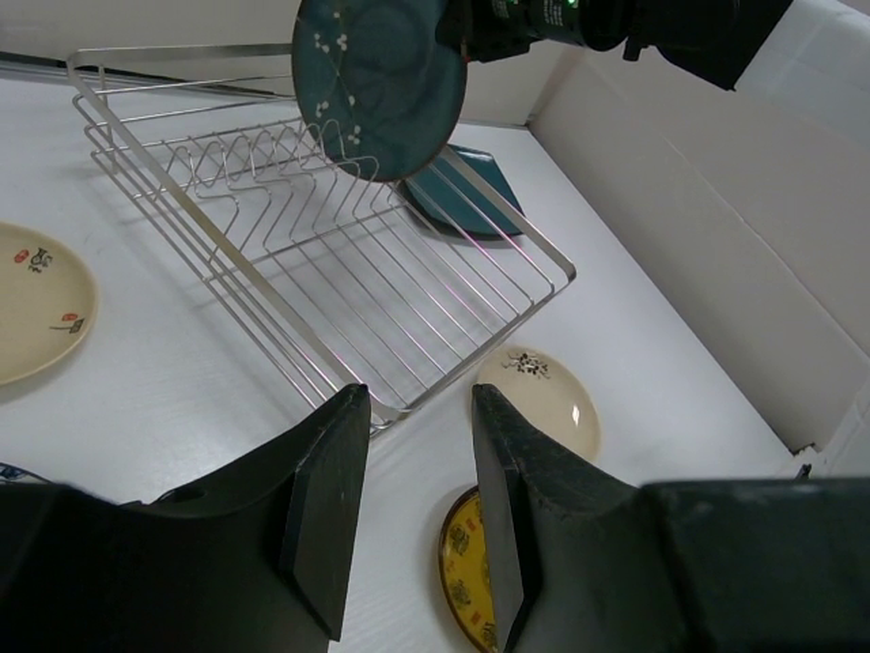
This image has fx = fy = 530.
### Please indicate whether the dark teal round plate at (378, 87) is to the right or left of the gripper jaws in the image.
left

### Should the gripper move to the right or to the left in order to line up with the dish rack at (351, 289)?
left

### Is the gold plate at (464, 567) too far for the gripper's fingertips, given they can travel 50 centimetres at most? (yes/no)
no

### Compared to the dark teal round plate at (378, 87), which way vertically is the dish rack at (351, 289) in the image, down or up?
down

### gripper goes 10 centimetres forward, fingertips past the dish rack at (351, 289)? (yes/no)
no

